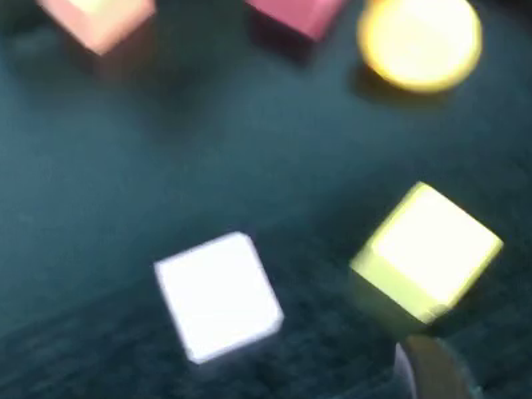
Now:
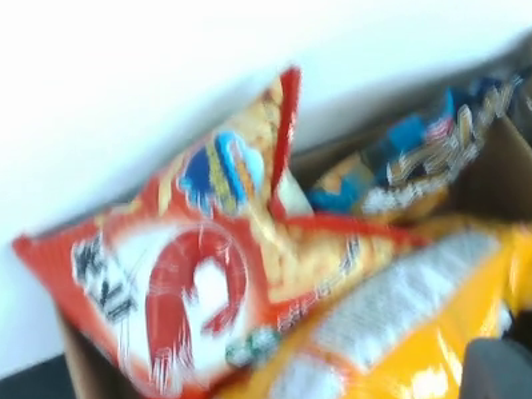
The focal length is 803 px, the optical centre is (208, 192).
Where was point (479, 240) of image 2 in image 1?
out of view
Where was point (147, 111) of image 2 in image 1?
out of view
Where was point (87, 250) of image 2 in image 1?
out of view
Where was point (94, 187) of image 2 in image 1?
out of view
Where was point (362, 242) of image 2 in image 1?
out of view
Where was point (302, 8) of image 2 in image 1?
out of view
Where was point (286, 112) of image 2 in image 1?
out of view
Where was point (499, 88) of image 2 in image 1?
out of view
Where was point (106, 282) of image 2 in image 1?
out of view
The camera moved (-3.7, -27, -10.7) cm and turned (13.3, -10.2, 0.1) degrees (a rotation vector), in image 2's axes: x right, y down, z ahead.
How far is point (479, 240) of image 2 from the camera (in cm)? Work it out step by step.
In image 1: out of view, so can't triangulate
Depth by eye ≈ 39.8 cm
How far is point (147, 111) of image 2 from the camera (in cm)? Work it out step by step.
In image 1: out of view, so can't triangulate
Depth by eye ≈ 45.3 cm
